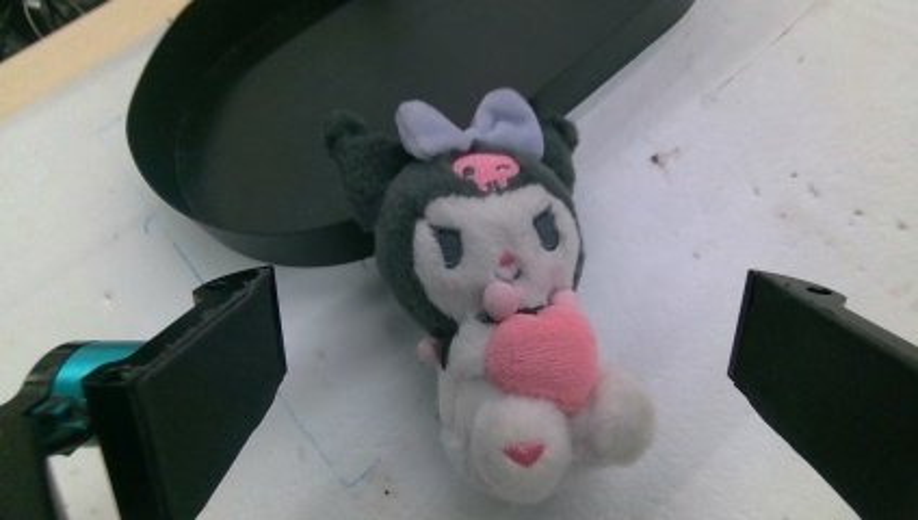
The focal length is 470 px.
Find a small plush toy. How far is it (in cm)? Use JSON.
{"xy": [457, 191], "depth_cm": 12.7}
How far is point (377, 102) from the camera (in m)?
0.218
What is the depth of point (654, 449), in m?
0.148
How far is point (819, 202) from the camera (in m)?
0.177
